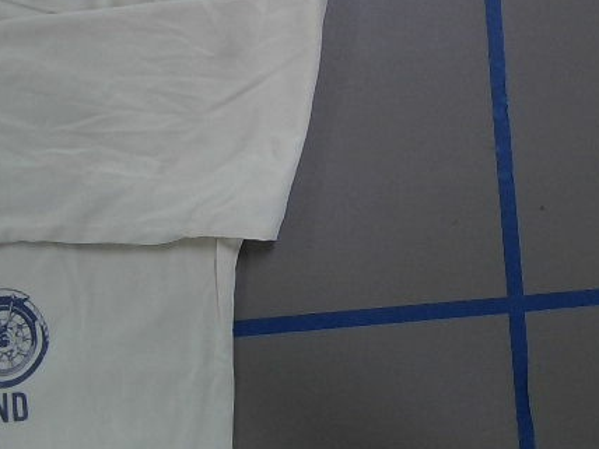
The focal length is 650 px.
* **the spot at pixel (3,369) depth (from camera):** 37.7 centimeters
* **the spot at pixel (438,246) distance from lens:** 39.1 centimeters
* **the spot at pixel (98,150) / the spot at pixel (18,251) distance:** 7.4 centimeters
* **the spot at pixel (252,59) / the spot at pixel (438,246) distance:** 15.8 centimeters
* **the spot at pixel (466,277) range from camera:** 39.2 centimeters
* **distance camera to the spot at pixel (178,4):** 37.6 centimeters
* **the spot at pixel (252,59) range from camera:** 37.6 centimeters
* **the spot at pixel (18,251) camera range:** 37.6 centimeters
